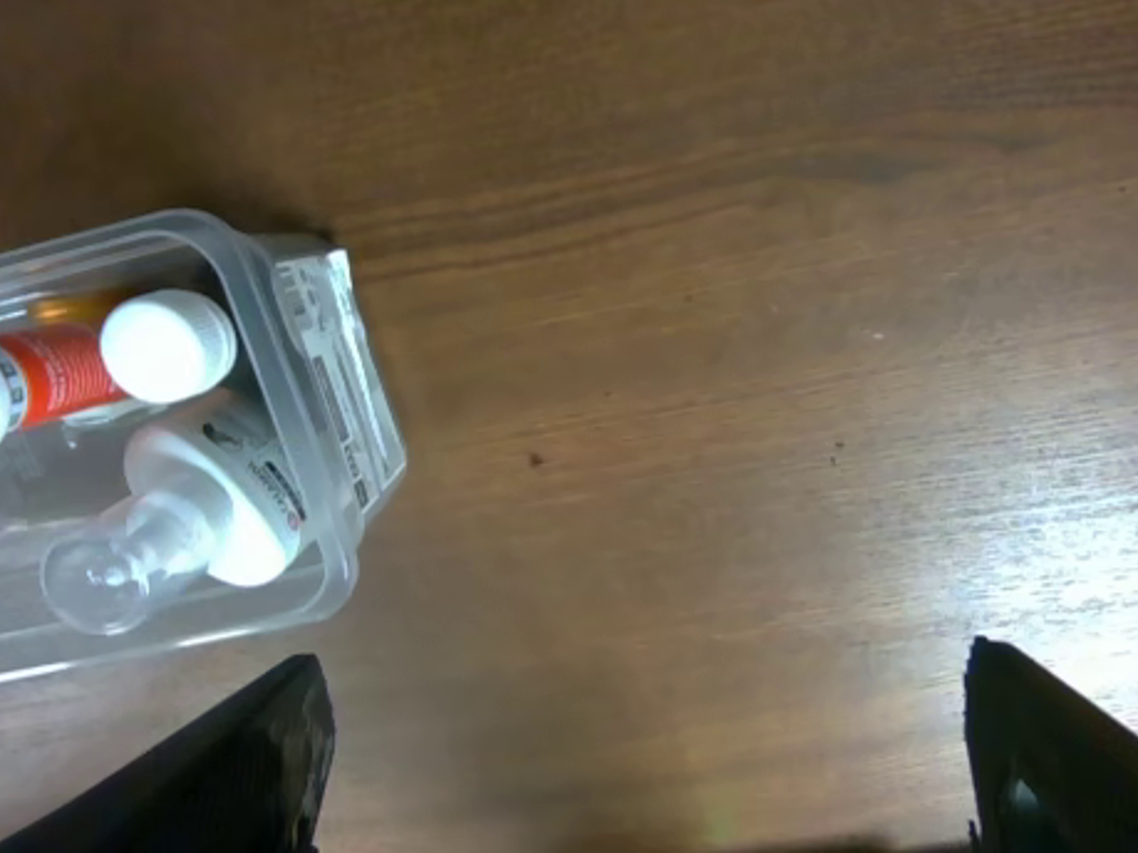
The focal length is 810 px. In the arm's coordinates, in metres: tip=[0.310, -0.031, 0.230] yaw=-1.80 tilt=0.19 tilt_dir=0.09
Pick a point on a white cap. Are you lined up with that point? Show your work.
White cap: pixel (167, 335)
Where the gripper would land: (655, 347)
Offset right in the picture ≈ -0.131 m
Offset up in the picture ≈ 0.021 m
Picture right, in the arm's axes = (cos(yaw), sin(yaw)) = (cos(-1.80), sin(-1.80)) = (-0.227, -0.974)
Picture up, in the arm's axes = (-sin(yaw), cos(yaw)) = (0.974, -0.227)
Move = offset right * picture right + offset up * picture up = -0.131 * (-0.227, -0.974) + 0.021 * (0.974, -0.227) = (0.050, 0.123) m
New position = tip + move = (0.310, -0.031) + (0.050, 0.123) = (0.360, 0.092) m
Length of the move = sqrt(0.050^2 + 0.123^2) = 0.133 m
Lined up (within 0.02 m)? 0.133 >= 0.02, so no
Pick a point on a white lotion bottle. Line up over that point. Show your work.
White lotion bottle: pixel (211, 519)
Where the gripper would land: (655, 347)
Offset right in the picture ≈ -0.130 m
Offset up in the picture ≈ -0.037 m
Picture right, in the arm's axes = (cos(yaw), sin(yaw)) = (cos(-1.80), sin(-1.80)) = (-0.227, -0.974)
Picture up, in the arm's axes = (-sin(yaw), cos(yaw)) = (0.974, -0.227)
Move = offset right * picture right + offset up * picture up = -0.130 * (-0.227, -0.974) + (-0.037) * (0.974, -0.227) = (-0.007, 0.135) m
New position = tip + move = (0.310, -0.031) + (-0.007, 0.135) = (0.303, 0.104) m
Length of the move = sqrt((-0.007)^2 + 0.135^2) = 0.135 m
Lined up before moving (within 0.02 m)? 0.135 >= 0.02, so no
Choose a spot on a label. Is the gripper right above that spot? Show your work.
Label: pixel (58, 370)
Where the gripper would land: (655, 347)
Offset right in the picture ≈ -0.162 m
Offset up in the picture ≈ 0.012 m (measured parallel to the ground, though from here the point appears below the landing spot)
Picture right, in the arm's axes = (cos(yaw), sin(yaw)) = (cos(-1.80), sin(-1.80)) = (-0.227, -0.974)
Picture up, in the arm's axes = (-sin(yaw), cos(yaw)) = (0.974, -0.227)
Move = offset right * picture right + offset up * picture up = -0.162 * (-0.227, -0.974) + 0.012 * (0.974, -0.227) = (0.048, 0.155) m
New position = tip + move = (0.310, -0.031) + (0.048, 0.155) = (0.358, 0.124) m
Length of the move = sqrt(0.048^2 + 0.155^2) = 0.162 m
Lined up (within 0.02 m)? 0.162 >= 0.02, so no
